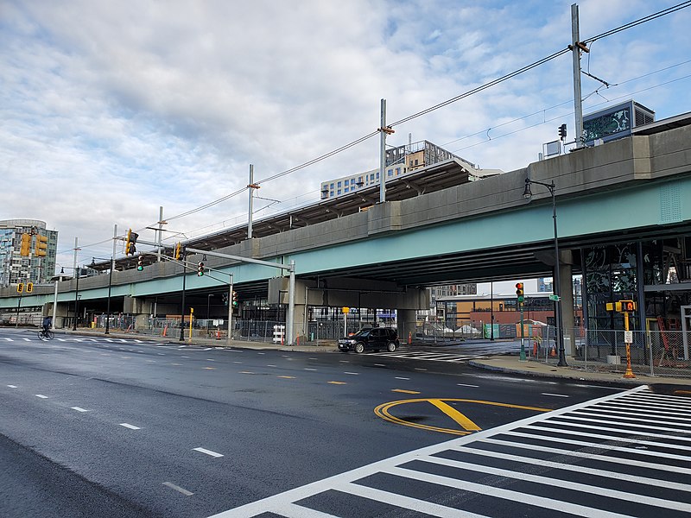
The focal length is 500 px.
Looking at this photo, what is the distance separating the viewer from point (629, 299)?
26625 mm

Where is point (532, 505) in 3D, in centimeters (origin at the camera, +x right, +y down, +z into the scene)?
(200, 264, 536)

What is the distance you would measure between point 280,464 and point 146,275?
66710 mm

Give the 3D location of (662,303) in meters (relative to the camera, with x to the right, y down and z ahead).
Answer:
(17.38, 2.44, 27.47)

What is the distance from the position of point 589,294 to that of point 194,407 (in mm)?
23909

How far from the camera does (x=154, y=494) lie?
5.75 m

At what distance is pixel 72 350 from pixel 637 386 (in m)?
31.1

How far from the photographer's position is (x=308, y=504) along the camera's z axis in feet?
17.6

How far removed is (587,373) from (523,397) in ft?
29.8

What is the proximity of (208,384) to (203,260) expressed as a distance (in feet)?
146

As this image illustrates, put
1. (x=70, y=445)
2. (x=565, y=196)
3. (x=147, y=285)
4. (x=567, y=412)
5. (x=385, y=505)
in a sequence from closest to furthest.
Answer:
(x=385, y=505), (x=70, y=445), (x=567, y=412), (x=565, y=196), (x=147, y=285)

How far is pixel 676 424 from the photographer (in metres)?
10.2

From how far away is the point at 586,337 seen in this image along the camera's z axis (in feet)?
79.6

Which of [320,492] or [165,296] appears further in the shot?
[165,296]

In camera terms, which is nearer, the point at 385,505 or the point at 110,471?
the point at 385,505

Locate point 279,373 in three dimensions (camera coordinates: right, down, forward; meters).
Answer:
(-2.59, 4.48, 19.64)

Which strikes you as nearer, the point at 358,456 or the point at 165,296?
the point at 358,456

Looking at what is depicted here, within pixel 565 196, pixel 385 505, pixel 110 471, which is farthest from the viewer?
pixel 565 196

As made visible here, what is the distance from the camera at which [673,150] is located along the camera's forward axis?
59.9ft

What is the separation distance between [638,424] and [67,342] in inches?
1727

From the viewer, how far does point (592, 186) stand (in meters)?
20.2

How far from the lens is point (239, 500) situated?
18.2 ft

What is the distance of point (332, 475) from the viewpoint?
21.2 ft
